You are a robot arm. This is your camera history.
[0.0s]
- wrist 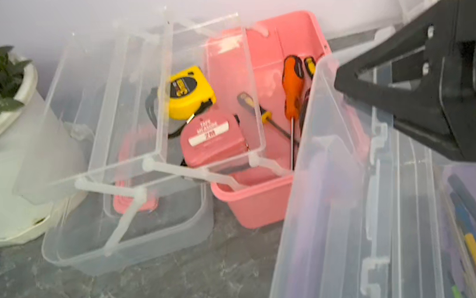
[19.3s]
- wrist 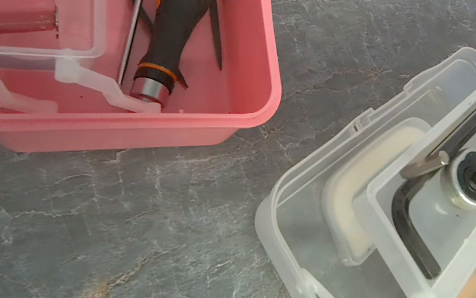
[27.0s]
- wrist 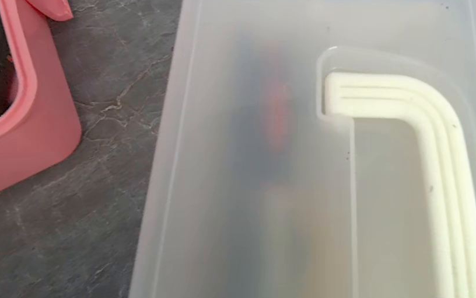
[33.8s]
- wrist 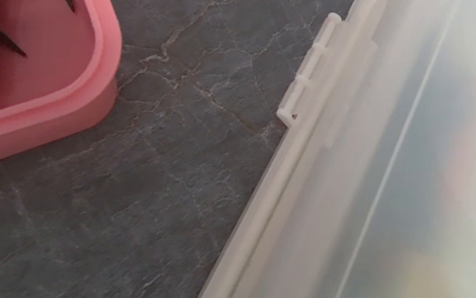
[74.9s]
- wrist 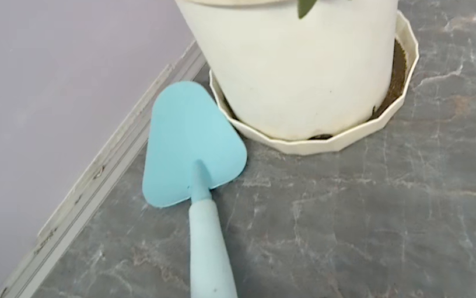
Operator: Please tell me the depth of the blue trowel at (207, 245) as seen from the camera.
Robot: about 0.246m
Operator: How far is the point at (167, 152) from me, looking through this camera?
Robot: about 0.306m
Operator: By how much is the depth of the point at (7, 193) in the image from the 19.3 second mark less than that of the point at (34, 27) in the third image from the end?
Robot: 0.038m
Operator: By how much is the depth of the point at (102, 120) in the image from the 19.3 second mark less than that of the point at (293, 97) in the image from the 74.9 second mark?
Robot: 0.035m
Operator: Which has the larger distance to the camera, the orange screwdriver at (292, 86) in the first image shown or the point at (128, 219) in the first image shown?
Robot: the orange screwdriver at (292, 86) in the first image shown
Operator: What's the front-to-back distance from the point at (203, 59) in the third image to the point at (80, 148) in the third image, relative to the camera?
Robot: about 0.140m
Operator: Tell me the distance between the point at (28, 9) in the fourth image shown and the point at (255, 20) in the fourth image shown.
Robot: about 0.112m
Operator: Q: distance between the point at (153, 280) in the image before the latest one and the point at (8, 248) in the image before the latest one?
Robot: about 0.062m
